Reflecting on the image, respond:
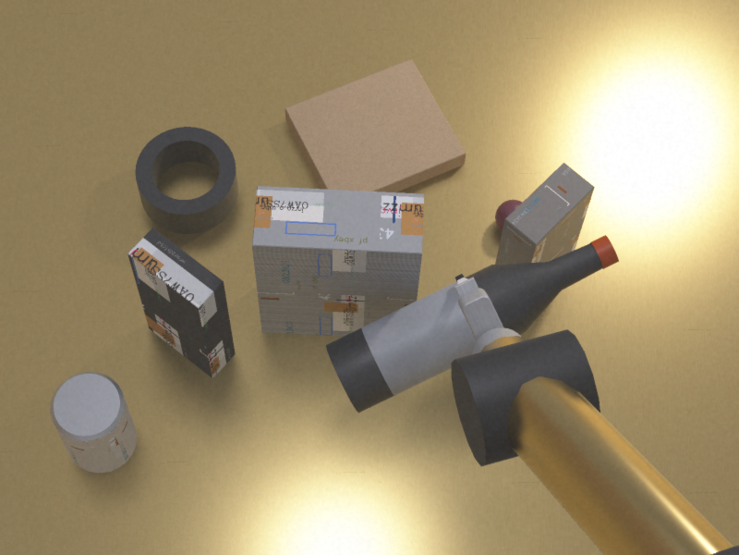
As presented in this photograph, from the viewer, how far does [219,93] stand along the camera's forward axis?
1.780m

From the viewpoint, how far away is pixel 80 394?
1.498 meters

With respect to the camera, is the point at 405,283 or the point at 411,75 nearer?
the point at 405,283

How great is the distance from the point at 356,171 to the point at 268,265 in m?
0.254

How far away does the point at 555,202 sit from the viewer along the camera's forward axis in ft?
5.019

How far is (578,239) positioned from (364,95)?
300mm

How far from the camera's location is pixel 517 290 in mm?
1476

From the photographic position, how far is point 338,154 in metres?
1.717

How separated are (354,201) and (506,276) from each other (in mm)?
168

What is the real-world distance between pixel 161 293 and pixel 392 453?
0.989 ft

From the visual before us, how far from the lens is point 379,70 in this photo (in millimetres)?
1798

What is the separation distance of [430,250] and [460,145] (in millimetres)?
129

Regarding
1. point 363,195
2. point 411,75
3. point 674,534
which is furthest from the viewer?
point 411,75

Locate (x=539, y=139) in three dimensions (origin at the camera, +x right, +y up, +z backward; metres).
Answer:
(0.199, 0.162, -1.762)

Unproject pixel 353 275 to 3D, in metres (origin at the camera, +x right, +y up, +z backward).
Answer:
(-0.016, 0.002, -1.506)

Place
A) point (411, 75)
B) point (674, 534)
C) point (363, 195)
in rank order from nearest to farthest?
point (674, 534), point (363, 195), point (411, 75)

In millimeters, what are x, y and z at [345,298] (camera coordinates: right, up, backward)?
(-24, -22, -1557)

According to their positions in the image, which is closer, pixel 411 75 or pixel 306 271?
pixel 306 271

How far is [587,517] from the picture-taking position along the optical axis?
1062mm

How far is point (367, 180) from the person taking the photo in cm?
170.3

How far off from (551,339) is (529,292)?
272 millimetres

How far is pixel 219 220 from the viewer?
1.699 m

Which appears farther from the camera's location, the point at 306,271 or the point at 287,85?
the point at 287,85
